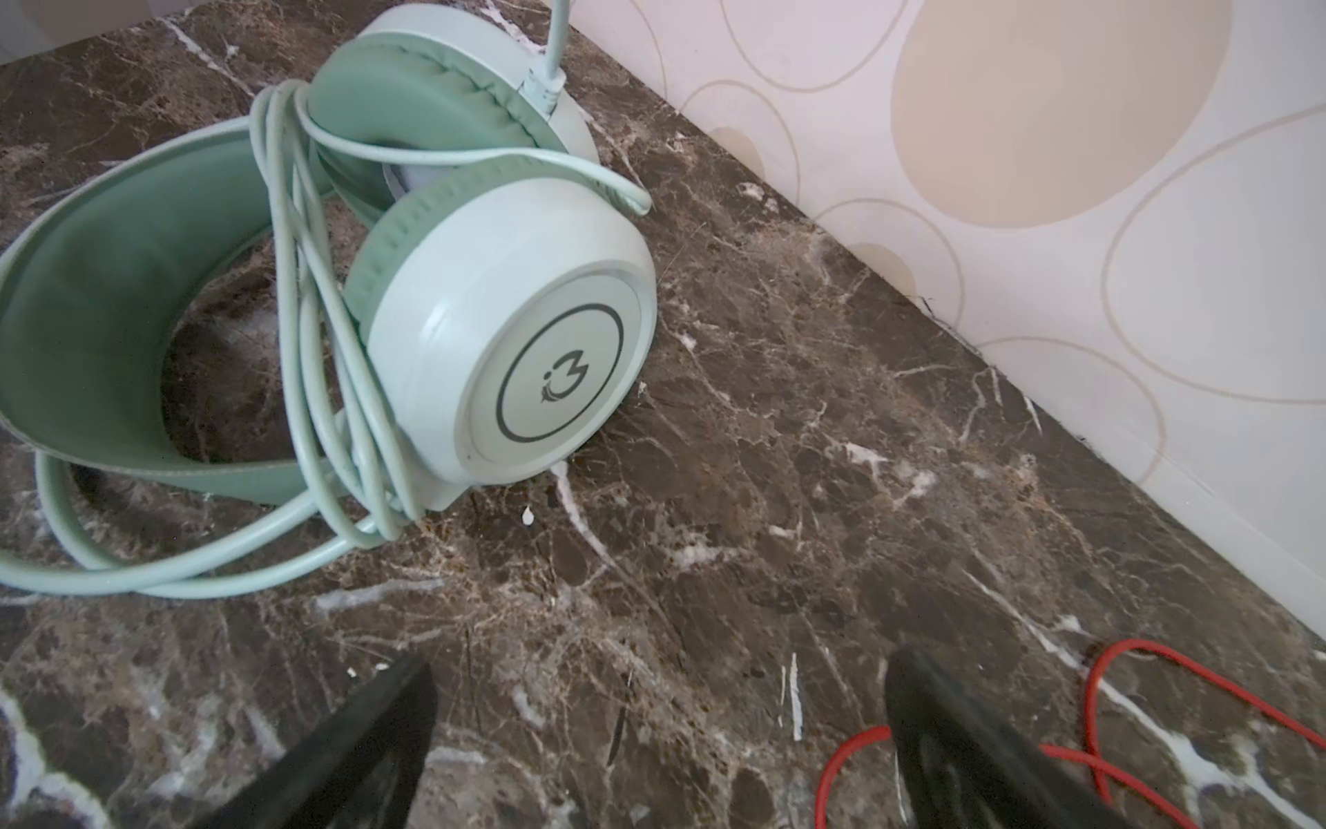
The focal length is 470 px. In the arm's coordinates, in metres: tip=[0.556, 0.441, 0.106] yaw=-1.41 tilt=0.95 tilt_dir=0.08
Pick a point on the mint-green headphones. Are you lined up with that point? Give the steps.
Mint-green headphones: at (485, 323)
Where the gripper would land, going straight down: (630, 670)
Offset right in the picture: about -0.043 m
Offset up in the picture: about 0.071 m
Picture right, in the arm's axes = (cos(yaw), sin(yaw)) = (cos(-1.41), sin(-1.41)) = (0.160, -0.987)
Picture up, in the arm's axes = (-sin(yaw), cos(yaw)) = (0.987, 0.160)
Move = offset right * picture right + offset up * picture up = -0.043 * (0.160, -0.987) + 0.071 * (0.987, 0.160) = (0.063, 0.054) m
Target = tip + move = (0.556, 0.441) + (0.063, 0.054) = (0.619, 0.495) m
Distance to move = sqrt(0.063^2 + 0.054^2) = 0.083 m
Lined up (within 0.02 m)? 0.083 >= 0.02, so no
